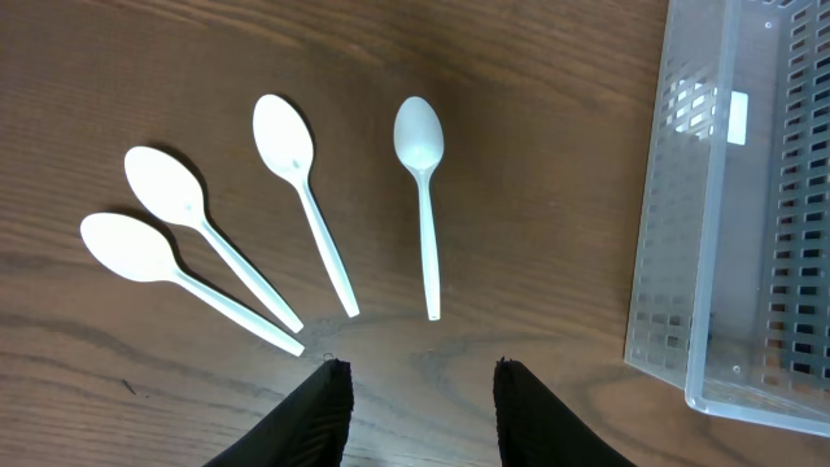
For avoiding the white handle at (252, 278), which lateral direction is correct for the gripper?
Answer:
Right
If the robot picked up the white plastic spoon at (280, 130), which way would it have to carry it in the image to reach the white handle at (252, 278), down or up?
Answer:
Down
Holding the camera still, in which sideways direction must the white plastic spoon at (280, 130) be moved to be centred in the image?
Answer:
Right
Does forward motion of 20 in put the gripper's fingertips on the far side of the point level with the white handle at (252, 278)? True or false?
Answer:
True
